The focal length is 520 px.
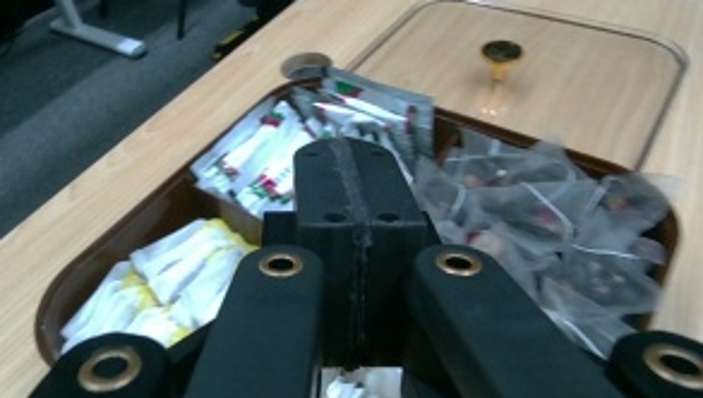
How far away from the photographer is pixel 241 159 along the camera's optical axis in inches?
12.65

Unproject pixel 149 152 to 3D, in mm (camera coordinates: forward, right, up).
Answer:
(425, -170, 39)

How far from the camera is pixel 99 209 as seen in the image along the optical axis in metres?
0.384

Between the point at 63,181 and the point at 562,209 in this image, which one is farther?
the point at 63,181

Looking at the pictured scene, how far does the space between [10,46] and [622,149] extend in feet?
7.751

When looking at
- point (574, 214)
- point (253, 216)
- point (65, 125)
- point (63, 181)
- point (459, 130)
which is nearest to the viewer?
point (574, 214)

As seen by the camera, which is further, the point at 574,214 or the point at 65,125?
the point at 65,125

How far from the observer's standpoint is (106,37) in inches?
77.18

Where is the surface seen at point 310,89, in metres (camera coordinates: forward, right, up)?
(0.357, -0.029, 0.075)

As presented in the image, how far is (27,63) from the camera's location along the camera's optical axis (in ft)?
6.276

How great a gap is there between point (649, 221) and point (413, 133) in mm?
131

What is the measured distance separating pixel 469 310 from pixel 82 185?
0.407 metres

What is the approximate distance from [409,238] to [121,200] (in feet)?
1.157

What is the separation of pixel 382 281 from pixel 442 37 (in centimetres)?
46.2

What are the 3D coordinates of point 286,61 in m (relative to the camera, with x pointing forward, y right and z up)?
(0.505, -0.064, 0.135)

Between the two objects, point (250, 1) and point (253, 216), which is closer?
point (253, 216)

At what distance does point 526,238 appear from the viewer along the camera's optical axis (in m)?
0.264

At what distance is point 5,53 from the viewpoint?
1.984 meters

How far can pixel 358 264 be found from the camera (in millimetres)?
90

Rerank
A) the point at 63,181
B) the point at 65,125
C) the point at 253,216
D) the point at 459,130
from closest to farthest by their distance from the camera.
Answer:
1. the point at 253,216
2. the point at 459,130
3. the point at 63,181
4. the point at 65,125

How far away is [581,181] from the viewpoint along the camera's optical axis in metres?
0.281

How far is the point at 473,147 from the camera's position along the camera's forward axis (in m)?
0.315

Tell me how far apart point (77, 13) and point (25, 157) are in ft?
2.731
